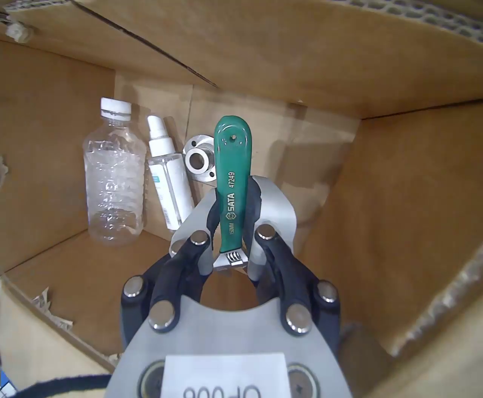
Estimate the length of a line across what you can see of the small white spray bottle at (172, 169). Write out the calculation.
True size ≈ 3.8 cm
Opposite edges: (152, 176), (184, 166)
Size in the image = √((184 - 152)² + (176 - 166)²) = 34 px
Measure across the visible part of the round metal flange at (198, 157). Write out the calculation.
True size ≈ 5.4 cm
Opposite edges: (197, 135), (200, 181)
Size in the image = √((200 - 197)² + (181 - 135)²) = 46 px
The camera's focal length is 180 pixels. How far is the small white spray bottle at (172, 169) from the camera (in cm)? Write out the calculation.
Depth = focal length × true size / size in the image = 180 × 3.8 / 34 = 20.1 cm
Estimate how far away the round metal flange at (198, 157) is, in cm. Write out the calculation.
Depth = focal length × true size / size in the image = 180 × 5.4 / 46 = 21.1 cm
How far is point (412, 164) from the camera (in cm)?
7.9
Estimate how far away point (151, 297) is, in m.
0.06
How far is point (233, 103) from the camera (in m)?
0.19
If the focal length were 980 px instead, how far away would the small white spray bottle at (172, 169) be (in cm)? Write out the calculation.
Depth = focal length × true size / size in the image = 980 × 3.8 / 34 = 109.5 cm
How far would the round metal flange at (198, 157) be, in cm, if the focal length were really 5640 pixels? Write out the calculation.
Depth = focal length × true size / size in the image = 5640 × 5.4 / 46 = 662.1 cm
